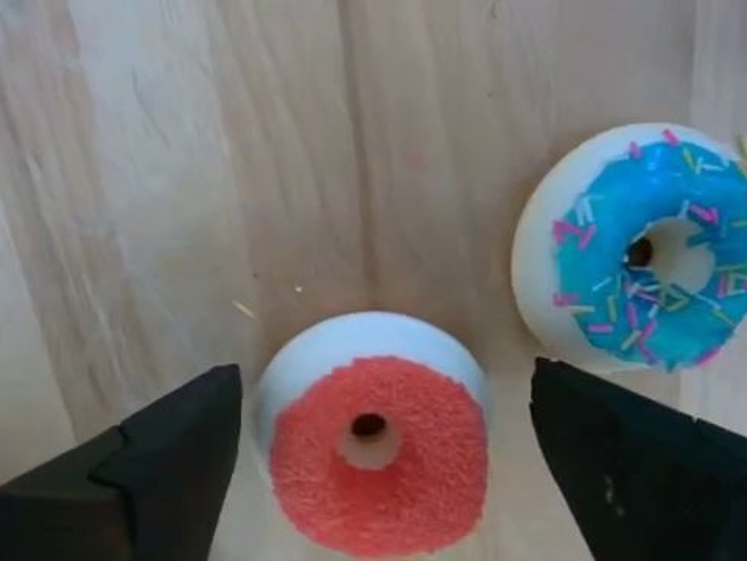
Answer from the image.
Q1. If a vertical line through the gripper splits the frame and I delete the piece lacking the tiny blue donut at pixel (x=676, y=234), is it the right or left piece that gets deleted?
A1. left

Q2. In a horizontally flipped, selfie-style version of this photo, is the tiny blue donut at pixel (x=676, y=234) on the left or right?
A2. left

